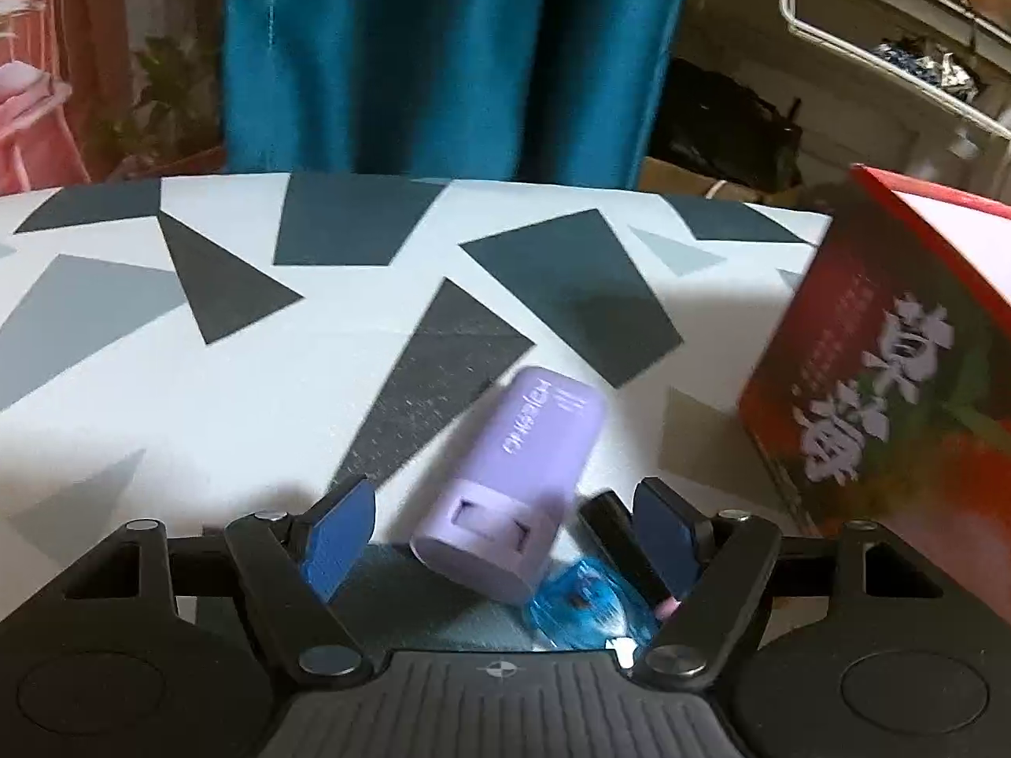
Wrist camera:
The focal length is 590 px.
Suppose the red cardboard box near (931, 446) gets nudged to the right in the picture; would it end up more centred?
no
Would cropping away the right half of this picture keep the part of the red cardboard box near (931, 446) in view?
no
